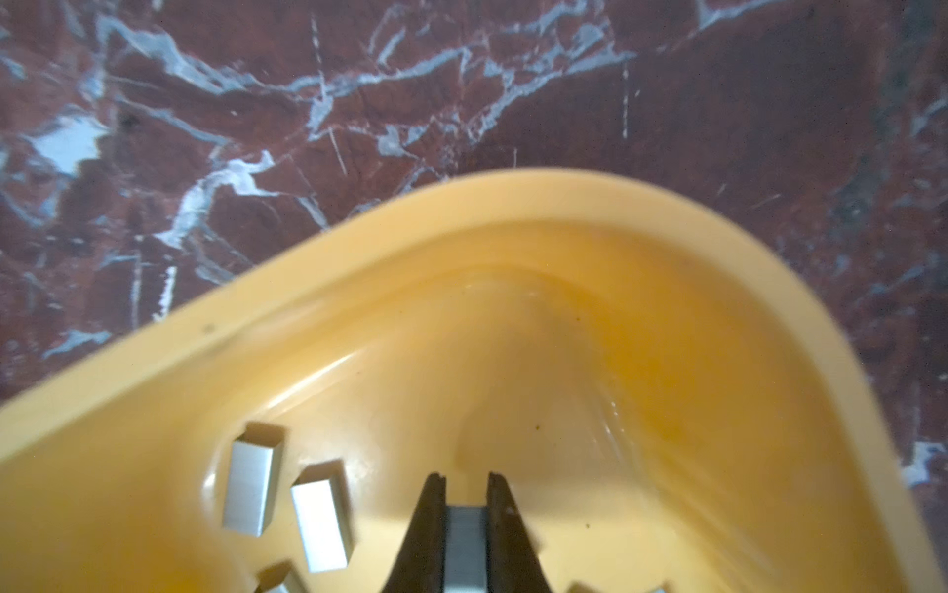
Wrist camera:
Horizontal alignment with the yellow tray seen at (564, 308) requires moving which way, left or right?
right

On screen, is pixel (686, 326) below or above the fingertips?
above

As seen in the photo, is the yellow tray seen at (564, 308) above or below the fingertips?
above

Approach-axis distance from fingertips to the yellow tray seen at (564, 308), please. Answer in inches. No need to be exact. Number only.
1

